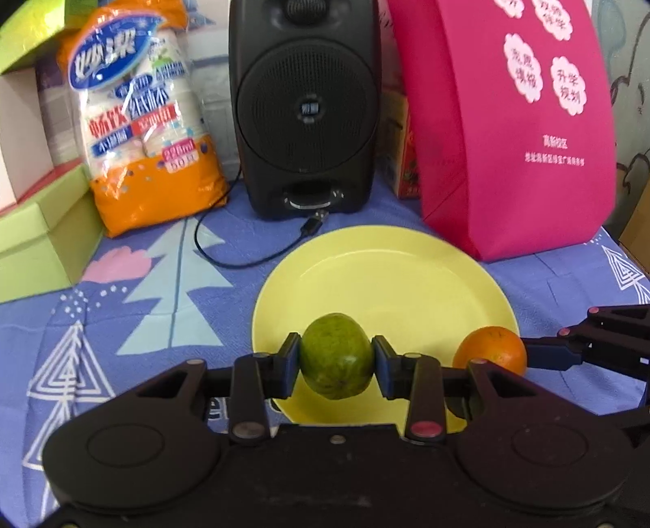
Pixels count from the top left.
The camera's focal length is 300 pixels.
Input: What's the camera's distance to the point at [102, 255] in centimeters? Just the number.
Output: 24.5
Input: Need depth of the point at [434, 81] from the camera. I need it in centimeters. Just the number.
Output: 19.8
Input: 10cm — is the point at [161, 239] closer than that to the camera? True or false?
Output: False
